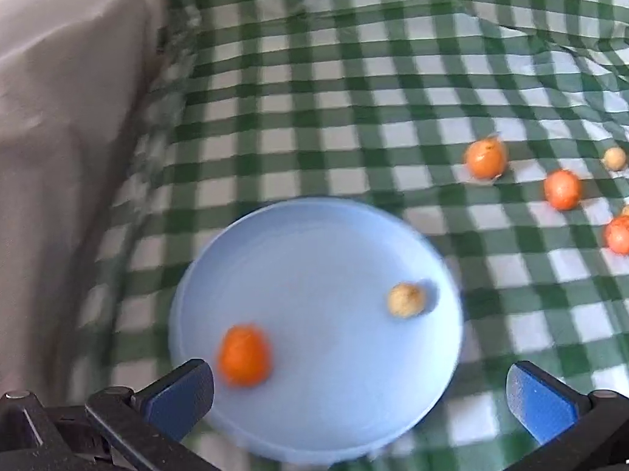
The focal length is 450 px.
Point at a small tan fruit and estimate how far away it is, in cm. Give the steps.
Pixel: (407, 299)
Edge pixels: (387, 296), (425, 304)
Apparent size = √((425 − 387)² + (304 − 296)²) = 39 px
Actual size ≈ 2.7 cm
Depth = focal length × actual size / apparent size = 450 × 2.7 / 39 = 31.2 cm
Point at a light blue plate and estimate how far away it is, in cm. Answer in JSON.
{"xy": [315, 414], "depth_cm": 27.4}
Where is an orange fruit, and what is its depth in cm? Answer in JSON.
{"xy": [244, 355], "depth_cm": 26.7}
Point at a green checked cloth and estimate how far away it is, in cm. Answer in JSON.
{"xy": [437, 31], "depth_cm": 50.2}
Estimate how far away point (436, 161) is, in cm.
41.9
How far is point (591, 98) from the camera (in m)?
0.49
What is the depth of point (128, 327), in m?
0.30
